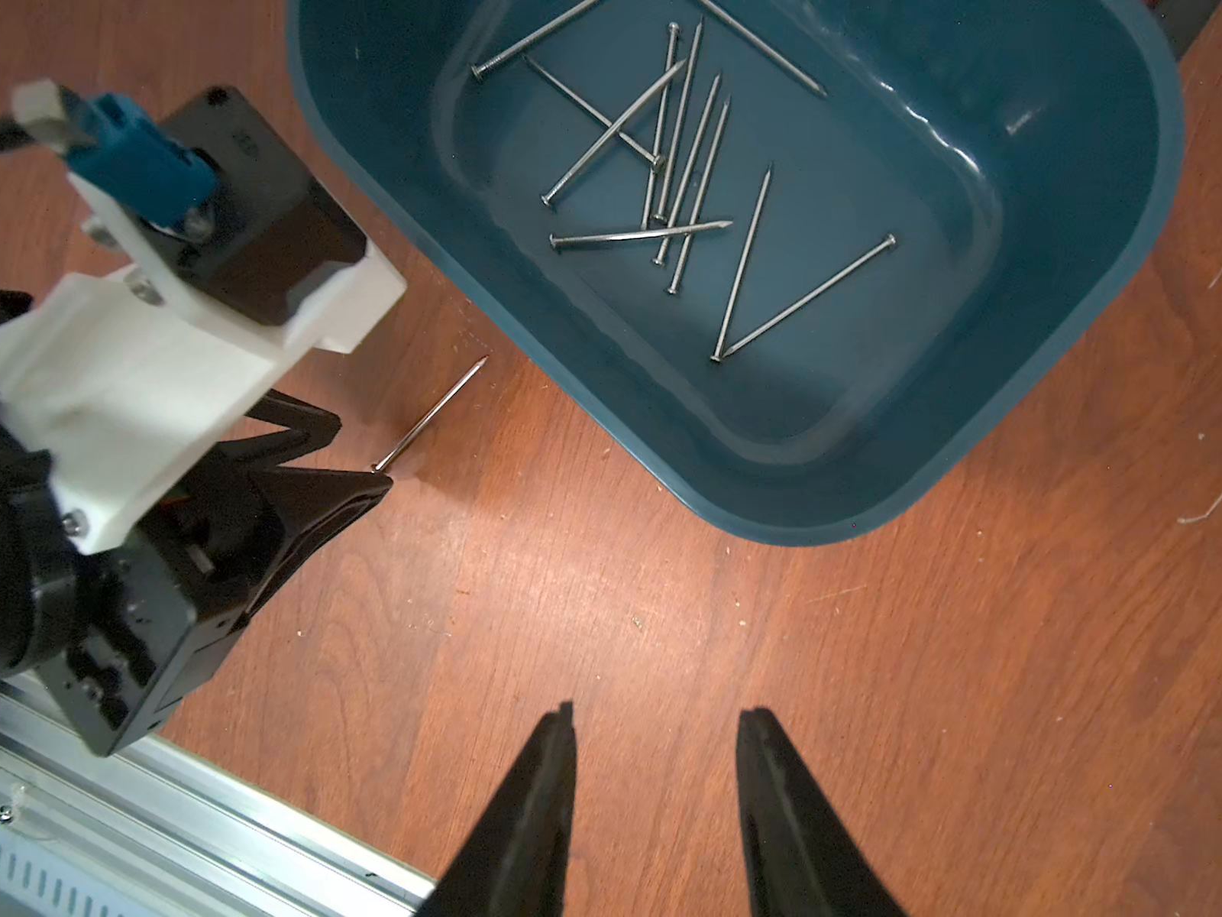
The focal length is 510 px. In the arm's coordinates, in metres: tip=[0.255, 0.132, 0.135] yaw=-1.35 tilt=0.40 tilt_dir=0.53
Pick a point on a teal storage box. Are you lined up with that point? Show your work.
Teal storage box: pixel (1126, 238)
Where the gripper would land: (708, 559)
Error right in the picture ≈ 0.106 m
Error up in the picture ≈ 0.099 m
Picture right, in the arm's axes = (cos(yaw), sin(yaw)) = (cos(-1.35), sin(-1.35)) = (0.219, -0.976)
Picture up, in the arm's axes = (-sin(yaw), cos(yaw)) = (0.976, 0.219)
Move = error right × picture right + error up × picture up = 0.106 × (0.219, -0.976) + 0.099 × (0.976, 0.219) = (0.120, -0.082) m
Goal = tip + move = (0.255, 0.132) + (0.120, -0.082) = (0.375, 0.050) m
Distance to move = √(0.120² + (-0.082)²) = 0.145 m
Lined up (within 0.02 m)? 0.145 ≥ 0.02, so no
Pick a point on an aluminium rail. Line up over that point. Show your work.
Aluminium rail: pixel (151, 801)
Where the gripper would land: (708, 559)
Error right in the picture ≈ -0.290 m
Error up in the picture ≈ -0.137 m
Picture right, in the arm's axes = (cos(yaw), sin(yaw)) = (cos(-1.35), sin(-1.35)) = (0.219, -0.976)
Picture up, in the arm's axes = (-sin(yaw), cos(yaw)) = (0.976, 0.219)
Move = error right × picture right + error up × picture up = -0.290 × (0.219, -0.976) + (-0.137) × (0.976, 0.219) = (-0.197, 0.253) m
Goal = tip + move = (0.255, 0.132) + (-0.197, 0.253) = (0.058, 0.385) m
Distance to move = √((-0.197)² + 0.253²) = 0.321 m
Lined up to begin with (within 0.02 m)? 0.321 ≥ 0.02, so no
